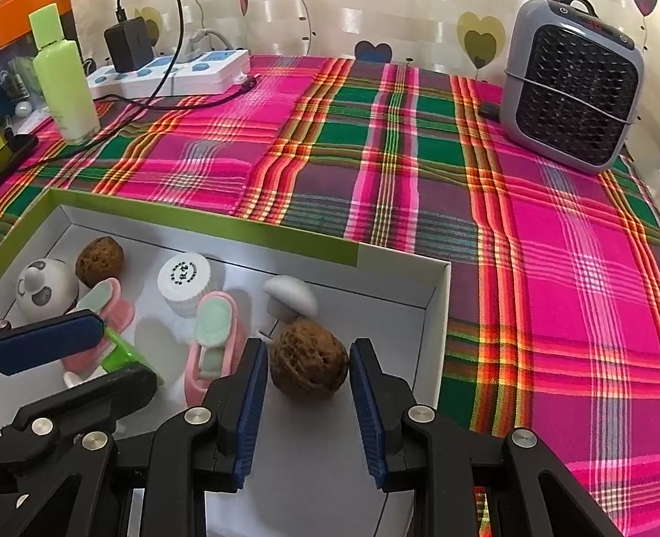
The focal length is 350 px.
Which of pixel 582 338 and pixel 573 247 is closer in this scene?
pixel 582 338

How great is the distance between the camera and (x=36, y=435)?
59 millimetres

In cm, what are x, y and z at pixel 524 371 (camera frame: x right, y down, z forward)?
(9.1, 4.8, 13.7)

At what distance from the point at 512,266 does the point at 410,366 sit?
0.280 ft

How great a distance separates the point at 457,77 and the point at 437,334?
0.346m

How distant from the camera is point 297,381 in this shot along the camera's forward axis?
11.2cm

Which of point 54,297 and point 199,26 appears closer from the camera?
point 54,297

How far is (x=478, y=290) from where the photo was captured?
0.165 meters

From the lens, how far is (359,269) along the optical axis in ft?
0.480

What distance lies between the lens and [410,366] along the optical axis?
140 mm

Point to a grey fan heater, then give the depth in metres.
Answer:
[572, 81], 0.184 metres

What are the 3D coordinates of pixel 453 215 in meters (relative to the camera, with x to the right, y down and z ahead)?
(0.074, -0.031, 0.196)

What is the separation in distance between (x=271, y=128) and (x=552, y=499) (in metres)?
0.278

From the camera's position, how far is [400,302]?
6.15 inches

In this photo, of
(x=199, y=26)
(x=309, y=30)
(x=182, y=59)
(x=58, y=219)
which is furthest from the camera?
(x=199, y=26)

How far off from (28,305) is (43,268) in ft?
0.080

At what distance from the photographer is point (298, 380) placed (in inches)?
4.40

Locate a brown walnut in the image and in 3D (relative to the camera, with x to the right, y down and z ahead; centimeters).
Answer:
[310,361], at (-0.6, 3.0, 11.1)

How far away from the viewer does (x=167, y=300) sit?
140 millimetres
